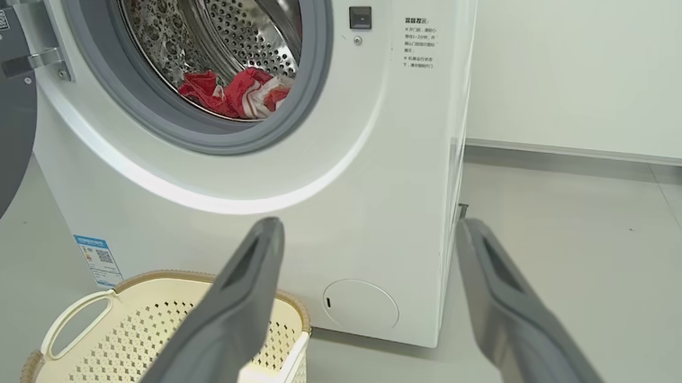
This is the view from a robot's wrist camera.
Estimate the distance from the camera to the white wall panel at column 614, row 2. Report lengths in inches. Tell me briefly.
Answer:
Looks like 31.2 inches.
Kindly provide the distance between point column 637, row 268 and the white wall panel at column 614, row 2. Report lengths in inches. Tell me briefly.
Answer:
It comes to 19.0 inches.
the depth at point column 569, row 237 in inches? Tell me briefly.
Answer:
Roughly 32.6 inches.
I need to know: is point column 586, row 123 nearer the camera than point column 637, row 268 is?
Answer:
No.
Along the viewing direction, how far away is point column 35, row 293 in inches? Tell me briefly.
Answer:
I'd say 30.1 inches.
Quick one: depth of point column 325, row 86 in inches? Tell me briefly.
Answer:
That's 17.6 inches.
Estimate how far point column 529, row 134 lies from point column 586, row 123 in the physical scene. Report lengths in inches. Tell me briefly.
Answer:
Around 4.6 inches, point to point.
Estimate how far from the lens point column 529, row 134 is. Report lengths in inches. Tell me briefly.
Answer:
I'd say 39.3 inches.
